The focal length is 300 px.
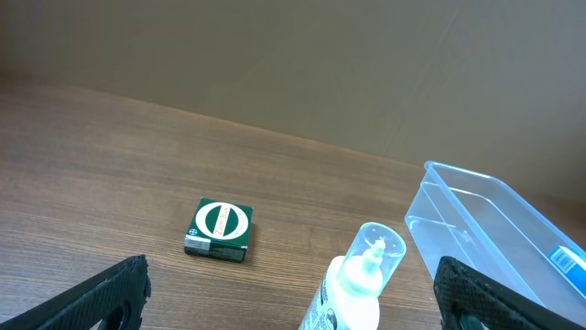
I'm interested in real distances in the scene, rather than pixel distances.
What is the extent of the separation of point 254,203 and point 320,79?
29.0cm

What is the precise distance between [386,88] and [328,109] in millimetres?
120

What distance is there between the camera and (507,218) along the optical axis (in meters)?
0.418

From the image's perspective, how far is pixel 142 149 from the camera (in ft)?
1.445

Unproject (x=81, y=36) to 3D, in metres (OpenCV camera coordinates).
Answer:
(-0.376, -0.229, 0.519)

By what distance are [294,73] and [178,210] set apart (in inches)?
13.28

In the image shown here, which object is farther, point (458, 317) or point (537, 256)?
point (537, 256)

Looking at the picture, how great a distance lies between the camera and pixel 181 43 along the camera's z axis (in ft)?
1.736

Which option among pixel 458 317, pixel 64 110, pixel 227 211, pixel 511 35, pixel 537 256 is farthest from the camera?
pixel 511 35

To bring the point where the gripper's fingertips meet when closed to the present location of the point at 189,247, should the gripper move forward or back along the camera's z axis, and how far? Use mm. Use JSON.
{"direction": "forward", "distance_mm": 204}

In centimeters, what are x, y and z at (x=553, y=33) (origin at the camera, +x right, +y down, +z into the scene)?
(46.6, -23.8, 52.9)

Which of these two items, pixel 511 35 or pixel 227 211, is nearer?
pixel 227 211

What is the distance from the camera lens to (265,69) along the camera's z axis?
555mm

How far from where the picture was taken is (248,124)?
612mm

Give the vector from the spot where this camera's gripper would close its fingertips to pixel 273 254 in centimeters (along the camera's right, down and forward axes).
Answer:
(-2.3, 6.5, 23.8)

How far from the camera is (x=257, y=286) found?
29.2cm

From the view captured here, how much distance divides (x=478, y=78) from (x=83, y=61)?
0.744 meters

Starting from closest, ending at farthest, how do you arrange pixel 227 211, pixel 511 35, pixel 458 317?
pixel 458 317
pixel 227 211
pixel 511 35

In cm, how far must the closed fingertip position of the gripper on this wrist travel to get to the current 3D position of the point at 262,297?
21.0

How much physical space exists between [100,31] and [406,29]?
538 mm

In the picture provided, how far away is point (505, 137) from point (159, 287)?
711 millimetres

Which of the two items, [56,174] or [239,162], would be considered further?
[239,162]

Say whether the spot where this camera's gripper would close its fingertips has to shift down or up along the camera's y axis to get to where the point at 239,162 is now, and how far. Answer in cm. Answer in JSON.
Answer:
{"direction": "up", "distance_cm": 3.9}

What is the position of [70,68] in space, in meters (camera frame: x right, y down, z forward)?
(-0.415, -0.181, 0.546)

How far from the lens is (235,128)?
58.1cm

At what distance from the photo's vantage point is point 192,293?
0.874 feet

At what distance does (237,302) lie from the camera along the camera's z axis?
0.271 metres
